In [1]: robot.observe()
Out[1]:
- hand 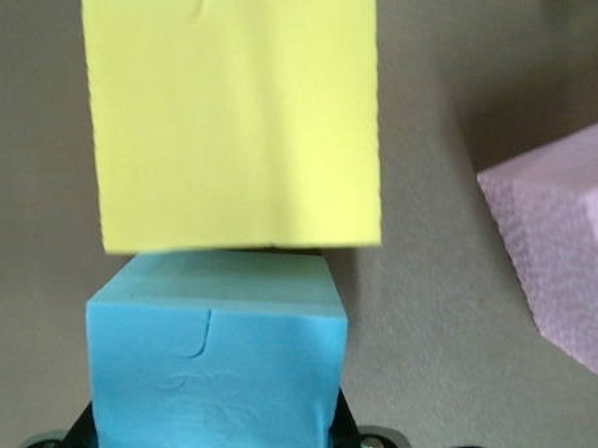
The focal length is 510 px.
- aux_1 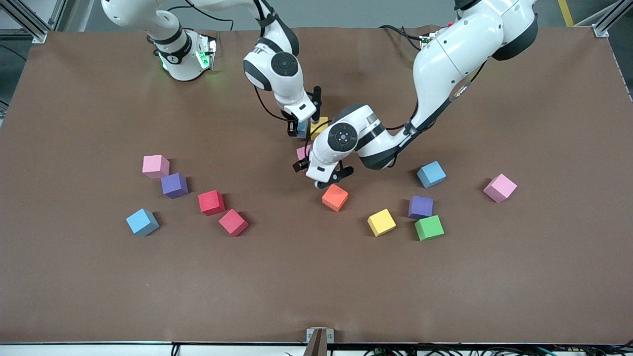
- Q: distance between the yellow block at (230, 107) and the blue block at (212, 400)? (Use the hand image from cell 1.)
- 0.064 m
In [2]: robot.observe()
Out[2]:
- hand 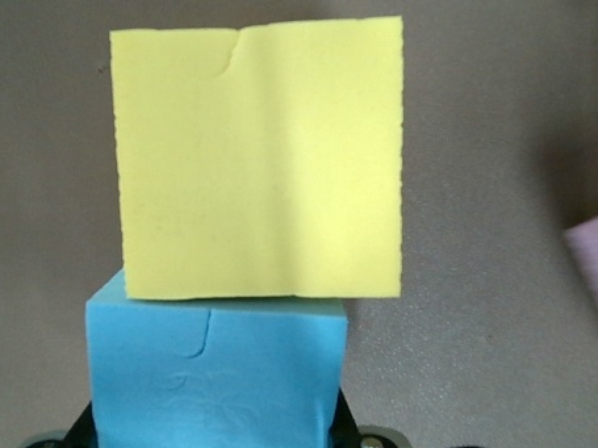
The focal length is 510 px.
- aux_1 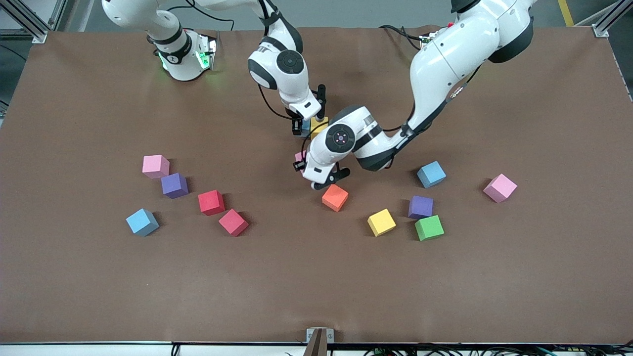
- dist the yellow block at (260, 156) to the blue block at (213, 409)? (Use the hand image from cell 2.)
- 0.056 m
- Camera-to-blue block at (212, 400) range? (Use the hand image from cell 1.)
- 0.112 m
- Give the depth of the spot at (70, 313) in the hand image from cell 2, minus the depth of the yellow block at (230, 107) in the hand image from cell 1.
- 0.068 m
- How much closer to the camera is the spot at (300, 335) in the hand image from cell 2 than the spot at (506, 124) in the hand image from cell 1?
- 0.057 m
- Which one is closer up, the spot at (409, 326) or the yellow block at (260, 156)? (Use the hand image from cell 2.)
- the yellow block at (260, 156)
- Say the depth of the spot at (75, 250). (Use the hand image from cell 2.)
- 0.170 m
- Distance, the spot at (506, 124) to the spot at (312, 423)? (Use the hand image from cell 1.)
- 0.112 m
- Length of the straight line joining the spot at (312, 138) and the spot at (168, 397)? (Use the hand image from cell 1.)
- 0.064 m
